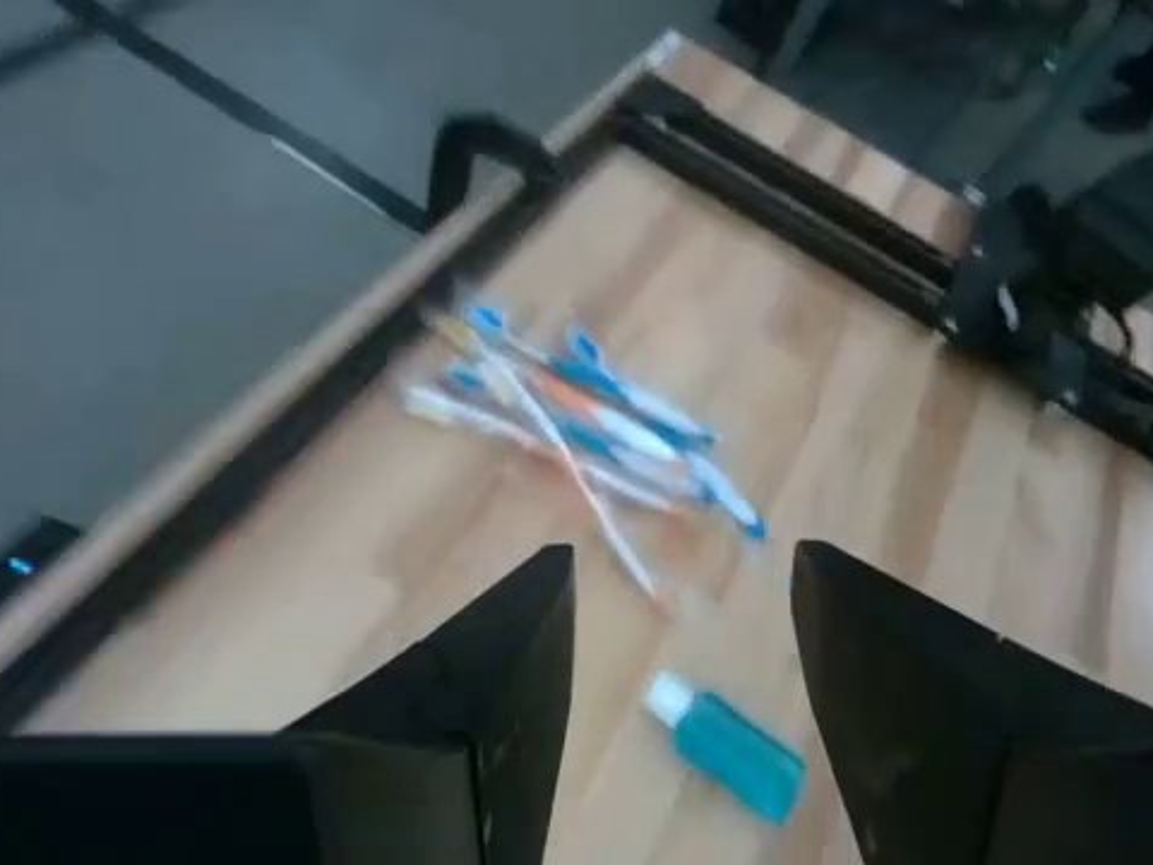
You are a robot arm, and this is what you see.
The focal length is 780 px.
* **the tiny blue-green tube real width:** 0.03 metres
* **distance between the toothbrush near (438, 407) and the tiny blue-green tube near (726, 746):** 0.25 metres
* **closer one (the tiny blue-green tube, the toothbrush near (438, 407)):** the tiny blue-green tube
